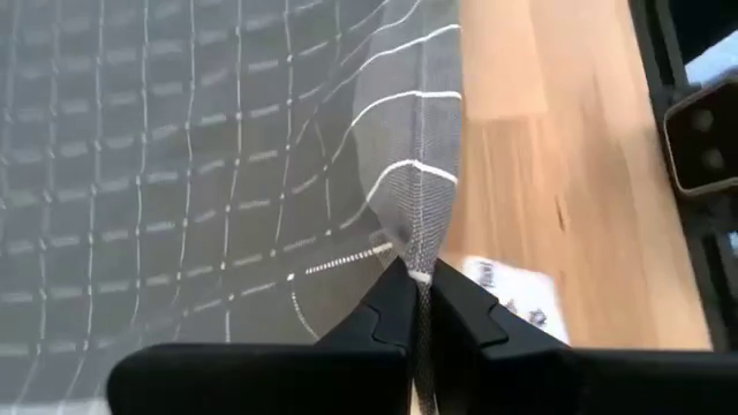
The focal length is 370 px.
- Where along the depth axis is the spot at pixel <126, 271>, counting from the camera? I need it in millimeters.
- Approximately 220 millimeters.
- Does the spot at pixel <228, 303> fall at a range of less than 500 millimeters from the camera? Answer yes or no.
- Yes.
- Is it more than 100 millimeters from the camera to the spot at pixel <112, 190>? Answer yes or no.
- Yes.
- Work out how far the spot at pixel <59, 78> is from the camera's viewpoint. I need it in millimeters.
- Approximately 258 millimeters.
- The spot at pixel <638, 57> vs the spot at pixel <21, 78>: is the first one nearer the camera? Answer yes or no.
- Yes.
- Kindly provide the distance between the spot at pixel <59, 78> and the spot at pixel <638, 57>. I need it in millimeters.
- Approximately 370 millimeters.
